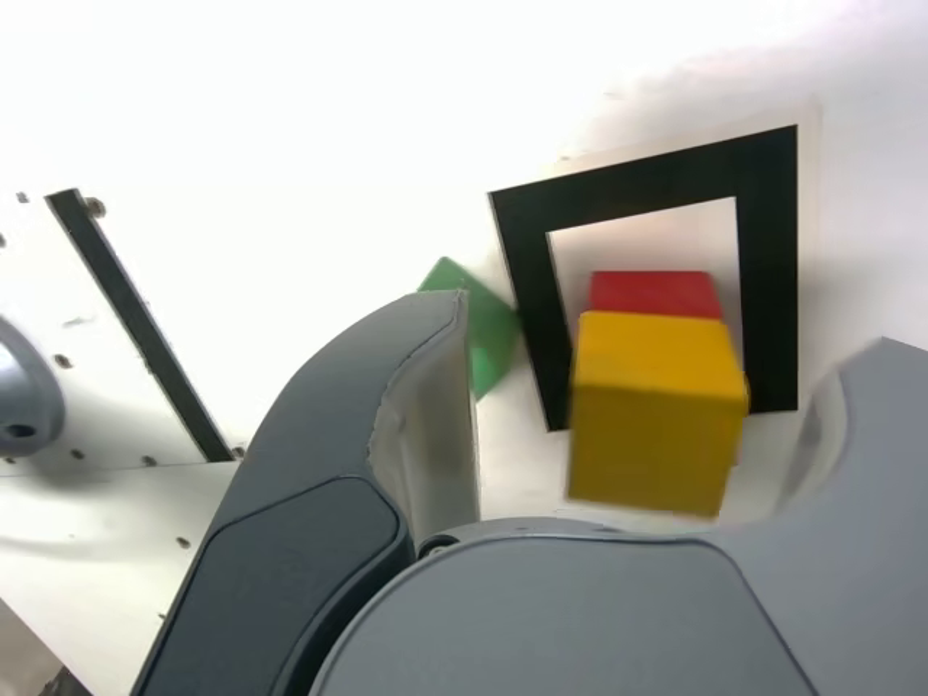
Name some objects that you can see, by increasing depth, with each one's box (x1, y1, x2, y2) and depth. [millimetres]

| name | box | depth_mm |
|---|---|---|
| yellow cube | [568, 310, 748, 516] | 139 |
| red cube | [589, 271, 722, 320] | 183 |
| green cube | [419, 257, 519, 399] | 218 |

